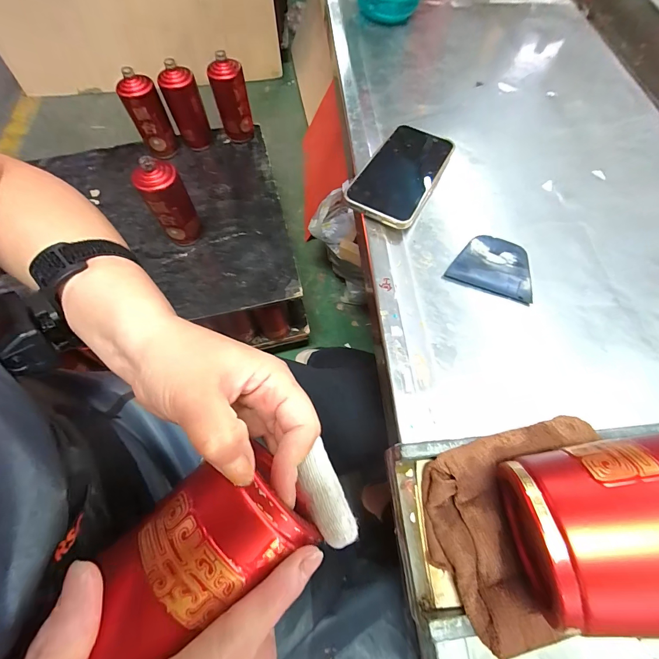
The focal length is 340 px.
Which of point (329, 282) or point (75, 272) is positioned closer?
point (75, 272)

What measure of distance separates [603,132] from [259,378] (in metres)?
0.535

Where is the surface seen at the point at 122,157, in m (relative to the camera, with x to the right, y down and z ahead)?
(-0.529, -0.440, 0.863)

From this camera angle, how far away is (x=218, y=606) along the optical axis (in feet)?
0.487

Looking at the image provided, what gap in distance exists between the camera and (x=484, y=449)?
0.212 metres

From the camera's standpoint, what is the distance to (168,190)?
2.065 ft

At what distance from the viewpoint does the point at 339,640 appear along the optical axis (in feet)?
0.956

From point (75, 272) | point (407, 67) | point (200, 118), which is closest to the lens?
point (75, 272)

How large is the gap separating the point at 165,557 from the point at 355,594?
0.229 metres

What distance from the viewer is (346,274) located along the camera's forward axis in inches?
39.38

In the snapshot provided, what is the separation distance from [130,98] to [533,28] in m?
0.789

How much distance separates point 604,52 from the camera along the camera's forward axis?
522 millimetres

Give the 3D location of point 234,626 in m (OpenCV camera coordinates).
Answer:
(-0.040, 0.124, 0.141)

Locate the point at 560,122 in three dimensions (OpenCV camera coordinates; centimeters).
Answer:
(30.0, -26.8, 43.7)

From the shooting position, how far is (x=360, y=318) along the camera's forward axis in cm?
103.2

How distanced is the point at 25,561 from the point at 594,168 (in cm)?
60.8

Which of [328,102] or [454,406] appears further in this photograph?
[328,102]

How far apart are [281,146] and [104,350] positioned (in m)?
1.368

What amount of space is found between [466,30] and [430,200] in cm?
40.9

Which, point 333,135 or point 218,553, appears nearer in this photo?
point 218,553

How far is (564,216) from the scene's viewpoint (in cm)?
37.0

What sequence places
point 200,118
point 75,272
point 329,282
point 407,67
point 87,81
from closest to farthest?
point 75,272
point 407,67
point 200,118
point 329,282
point 87,81

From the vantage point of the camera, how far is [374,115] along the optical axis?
42.9 cm
